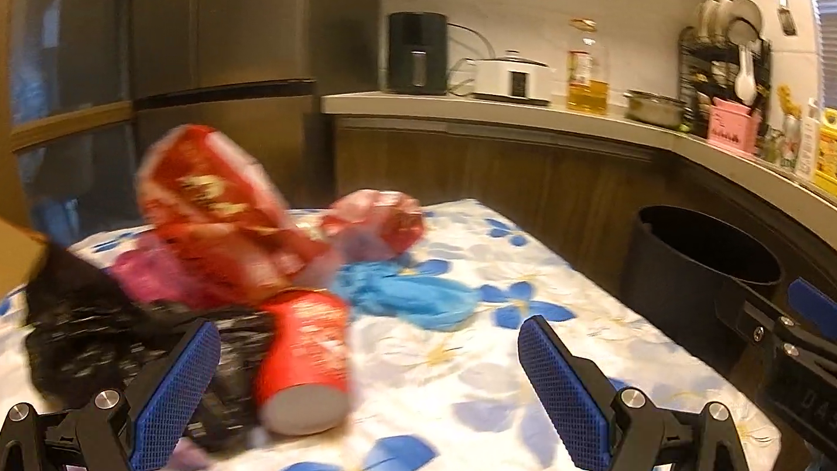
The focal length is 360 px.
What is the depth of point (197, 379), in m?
0.090
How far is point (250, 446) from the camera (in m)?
0.175
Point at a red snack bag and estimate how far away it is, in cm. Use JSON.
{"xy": [369, 224], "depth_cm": 33.3}
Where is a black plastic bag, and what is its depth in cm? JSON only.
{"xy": [89, 341], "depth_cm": 15.5}
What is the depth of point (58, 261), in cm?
14.1
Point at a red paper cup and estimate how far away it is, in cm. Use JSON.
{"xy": [300, 388], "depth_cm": 17.1}
